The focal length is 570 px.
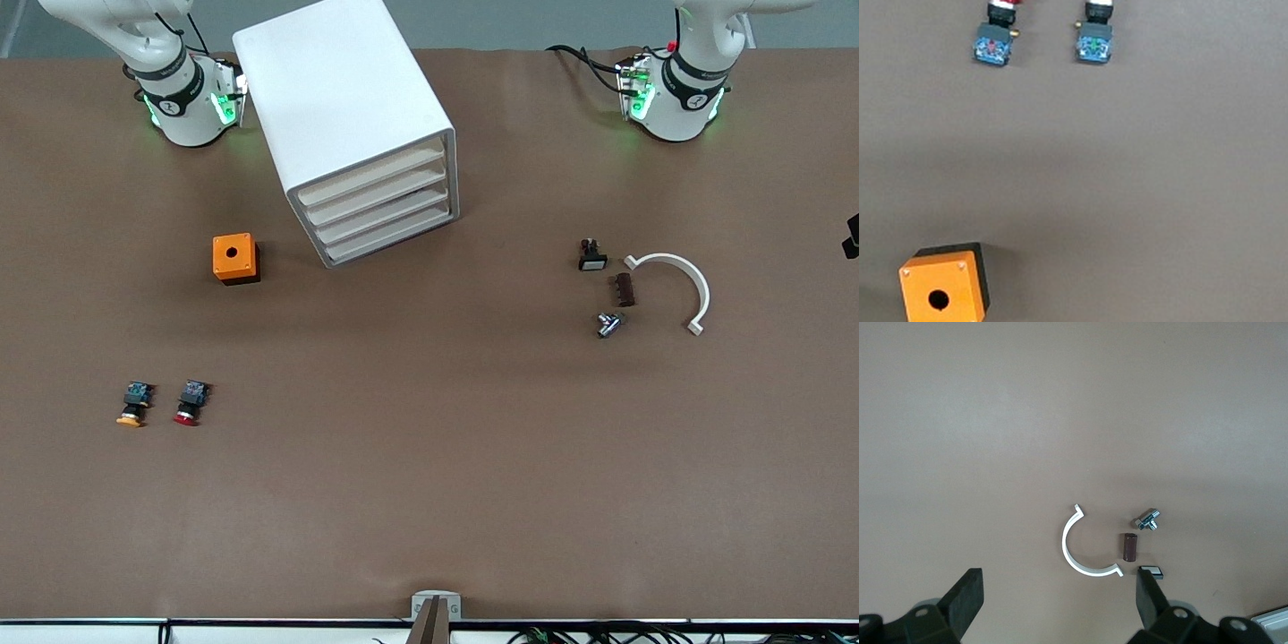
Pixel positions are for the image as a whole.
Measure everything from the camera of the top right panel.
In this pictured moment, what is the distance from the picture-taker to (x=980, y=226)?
66.1 centimetres

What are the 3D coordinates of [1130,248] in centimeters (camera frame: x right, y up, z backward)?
(6.5, -9.9, -65.3)

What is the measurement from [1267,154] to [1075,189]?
217mm

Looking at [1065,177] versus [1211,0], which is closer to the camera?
[1211,0]

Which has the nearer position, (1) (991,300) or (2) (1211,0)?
(2) (1211,0)

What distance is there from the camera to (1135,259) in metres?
0.655

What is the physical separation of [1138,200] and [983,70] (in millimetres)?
222

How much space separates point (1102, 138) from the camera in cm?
63.3

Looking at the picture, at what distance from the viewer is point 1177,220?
2.111 ft

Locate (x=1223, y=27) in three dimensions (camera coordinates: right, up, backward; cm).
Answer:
(16.2, 14.4, -60.1)

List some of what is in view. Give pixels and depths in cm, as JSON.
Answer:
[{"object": "orange box", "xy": [945, 288], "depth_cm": 60.9}]

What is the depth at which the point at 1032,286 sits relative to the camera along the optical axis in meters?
0.669

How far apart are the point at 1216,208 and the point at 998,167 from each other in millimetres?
248

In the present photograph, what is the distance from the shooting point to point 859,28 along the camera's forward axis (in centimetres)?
63.0

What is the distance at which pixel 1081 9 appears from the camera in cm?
60.9

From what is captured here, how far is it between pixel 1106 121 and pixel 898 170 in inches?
9.45

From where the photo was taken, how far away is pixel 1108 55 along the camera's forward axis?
593 millimetres
